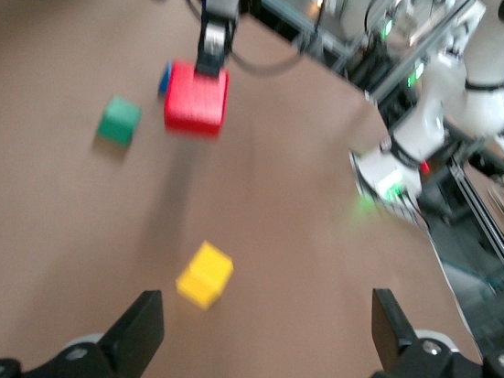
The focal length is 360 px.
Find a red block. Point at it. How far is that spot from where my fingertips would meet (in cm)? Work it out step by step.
Where the fingertips would meet: pixel (268, 296), depth ≈ 16.4 cm
Red block: pixel (195, 102), depth ≈ 39.8 cm
Ahead = object depth - fingertip depth = 39.8 - 16.4 = 23.4 cm
Right of the fingertips ≈ -9.7 cm
Down from the fingertips ≈ -12.9 cm
Distance = sqrt(ahead^2 + right^2 + down^2) = sqrt(23.4^2 + (-9.7)^2 + (-12.9)^2) = 28.4 cm
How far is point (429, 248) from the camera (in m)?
1.00
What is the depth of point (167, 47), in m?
0.94
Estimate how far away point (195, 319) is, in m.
0.47
